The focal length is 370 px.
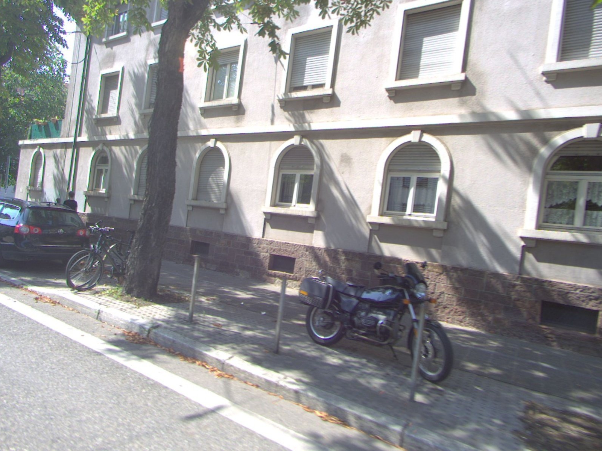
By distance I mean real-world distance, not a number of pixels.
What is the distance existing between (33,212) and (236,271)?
4.99 metres

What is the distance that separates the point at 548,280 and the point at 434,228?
215 centimetres

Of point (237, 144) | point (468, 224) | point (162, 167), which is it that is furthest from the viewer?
point (237, 144)

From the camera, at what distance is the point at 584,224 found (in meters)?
6.86

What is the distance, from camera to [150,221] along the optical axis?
6.04m

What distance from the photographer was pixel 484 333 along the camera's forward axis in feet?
22.8

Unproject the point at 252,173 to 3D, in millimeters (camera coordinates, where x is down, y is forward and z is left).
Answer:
(-1435, 10539, 1382)

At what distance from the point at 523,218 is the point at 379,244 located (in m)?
2.80

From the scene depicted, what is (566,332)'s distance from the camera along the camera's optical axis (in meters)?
6.64

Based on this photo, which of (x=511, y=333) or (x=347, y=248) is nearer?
(x=511, y=333)

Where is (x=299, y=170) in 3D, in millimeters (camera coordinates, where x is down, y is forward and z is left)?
(-1412, 9957, 53)

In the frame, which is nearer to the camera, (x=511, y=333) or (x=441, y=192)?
(x=511, y=333)

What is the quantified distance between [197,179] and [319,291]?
7976mm

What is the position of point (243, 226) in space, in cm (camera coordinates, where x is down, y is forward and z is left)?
(3, 1053, 163)

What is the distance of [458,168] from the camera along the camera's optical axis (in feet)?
25.7

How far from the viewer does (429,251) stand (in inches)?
314

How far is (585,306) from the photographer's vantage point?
21.8 feet

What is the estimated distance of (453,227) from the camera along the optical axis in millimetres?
7755

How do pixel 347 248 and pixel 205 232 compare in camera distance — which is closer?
pixel 347 248

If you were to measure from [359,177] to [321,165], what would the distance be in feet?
3.50

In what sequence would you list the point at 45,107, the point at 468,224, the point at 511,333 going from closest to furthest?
1. the point at 511,333
2. the point at 468,224
3. the point at 45,107

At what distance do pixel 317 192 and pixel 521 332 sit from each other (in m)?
5.15

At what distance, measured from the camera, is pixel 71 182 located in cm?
1547
